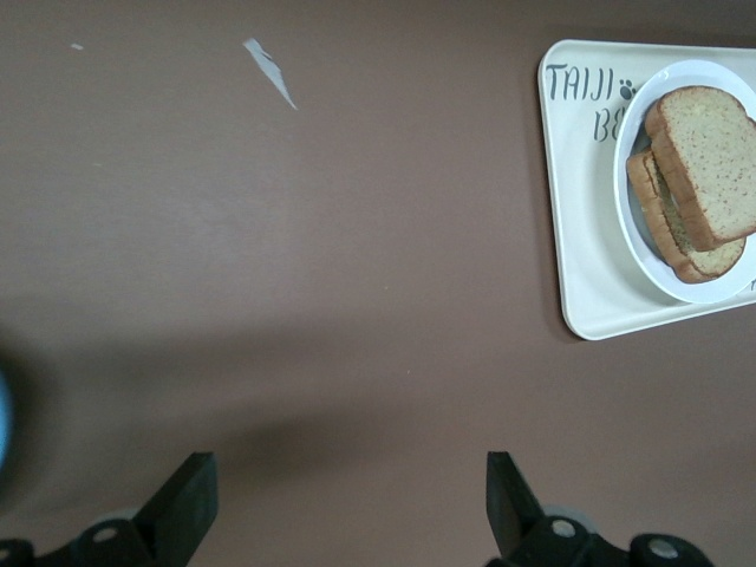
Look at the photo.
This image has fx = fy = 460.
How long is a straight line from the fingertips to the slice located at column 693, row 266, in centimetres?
Roughly 38.9 centimetres

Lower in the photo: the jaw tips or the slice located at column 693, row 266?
The jaw tips

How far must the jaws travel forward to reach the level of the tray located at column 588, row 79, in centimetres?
Roughly 27.1 centimetres

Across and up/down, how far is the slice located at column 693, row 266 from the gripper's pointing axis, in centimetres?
Right 29.1 centimetres, then up 6.1 centimetres

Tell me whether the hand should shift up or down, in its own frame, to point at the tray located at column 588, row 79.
Up

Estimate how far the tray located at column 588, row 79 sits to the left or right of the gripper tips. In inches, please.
Right 7.8 inches

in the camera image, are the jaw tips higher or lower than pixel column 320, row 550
Higher

